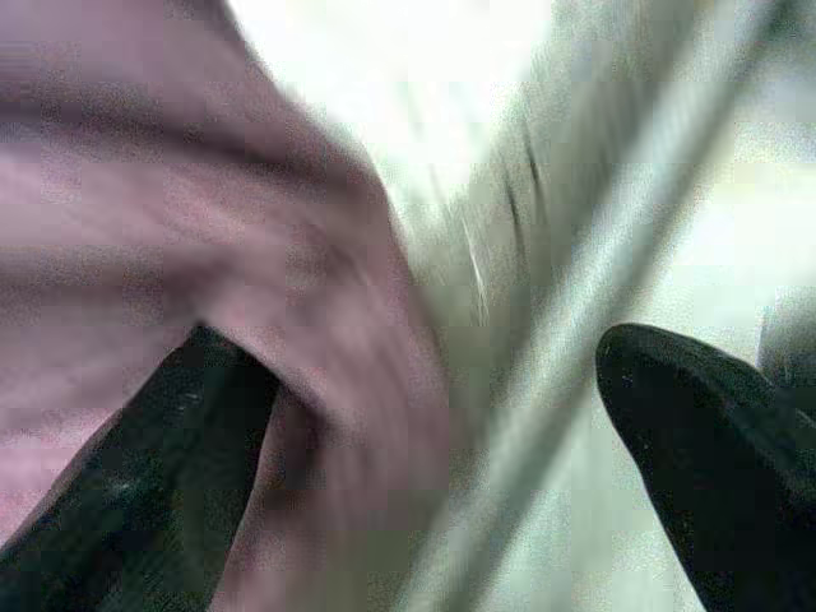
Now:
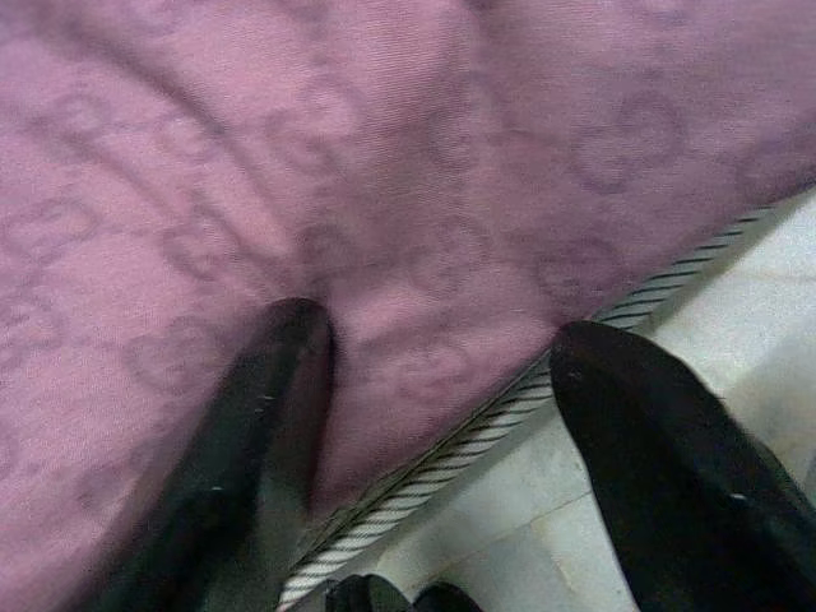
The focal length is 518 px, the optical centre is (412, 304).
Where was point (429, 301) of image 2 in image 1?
out of view
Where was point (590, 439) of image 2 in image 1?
on the gripper
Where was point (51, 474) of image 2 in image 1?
out of view
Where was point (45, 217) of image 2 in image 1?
out of view
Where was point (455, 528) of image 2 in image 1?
out of view
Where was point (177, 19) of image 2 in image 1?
out of view
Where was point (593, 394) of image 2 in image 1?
on the gripper
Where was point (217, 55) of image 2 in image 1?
out of view
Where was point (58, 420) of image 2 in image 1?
out of view
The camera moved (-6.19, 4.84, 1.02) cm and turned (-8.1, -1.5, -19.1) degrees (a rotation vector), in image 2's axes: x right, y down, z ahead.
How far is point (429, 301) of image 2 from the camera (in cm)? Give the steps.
Match in image 1: out of view, so can't triangulate
Depth ~ 9.5 cm
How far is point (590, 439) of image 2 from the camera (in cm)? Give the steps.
Match in image 1: it moves with the camera, so can't triangulate
Depth ~ 9.1 cm
